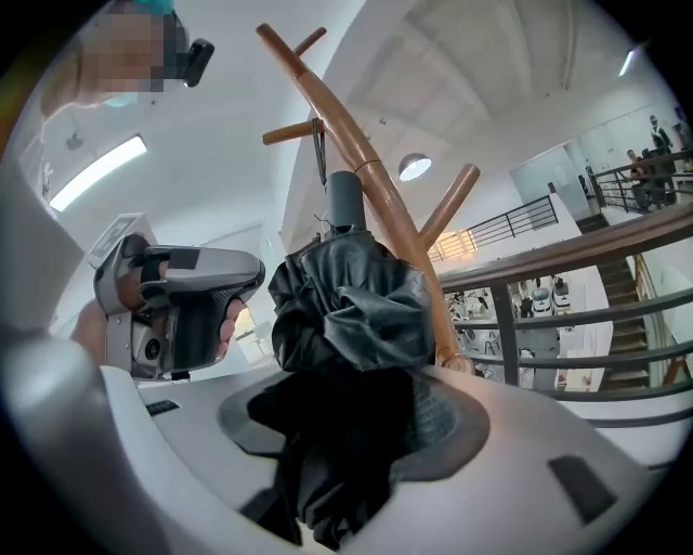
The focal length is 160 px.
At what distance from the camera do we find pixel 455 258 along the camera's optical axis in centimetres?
562.8

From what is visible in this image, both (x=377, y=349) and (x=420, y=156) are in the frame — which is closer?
(x=377, y=349)

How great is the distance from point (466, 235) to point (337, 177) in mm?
6530

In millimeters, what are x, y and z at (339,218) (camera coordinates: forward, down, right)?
(115, -44, -8)

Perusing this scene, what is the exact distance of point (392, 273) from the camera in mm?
94

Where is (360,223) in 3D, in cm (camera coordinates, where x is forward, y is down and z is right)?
(11.8, -4.0, 0.8)

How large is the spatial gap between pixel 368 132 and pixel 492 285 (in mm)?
3277

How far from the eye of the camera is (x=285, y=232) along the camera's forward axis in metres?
2.346

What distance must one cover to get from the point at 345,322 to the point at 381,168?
5.50 inches

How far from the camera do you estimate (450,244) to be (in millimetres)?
5540

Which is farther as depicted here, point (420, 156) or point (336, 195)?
point (420, 156)

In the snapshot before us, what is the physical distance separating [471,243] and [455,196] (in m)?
6.511

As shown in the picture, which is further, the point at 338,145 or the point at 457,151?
the point at 457,151

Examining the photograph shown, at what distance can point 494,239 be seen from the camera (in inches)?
169.49

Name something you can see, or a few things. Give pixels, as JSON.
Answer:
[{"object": "folded black umbrella", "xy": [344, 308]}]

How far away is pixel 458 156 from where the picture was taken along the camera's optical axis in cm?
344.0

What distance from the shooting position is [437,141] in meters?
3.074

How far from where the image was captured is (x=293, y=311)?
86mm
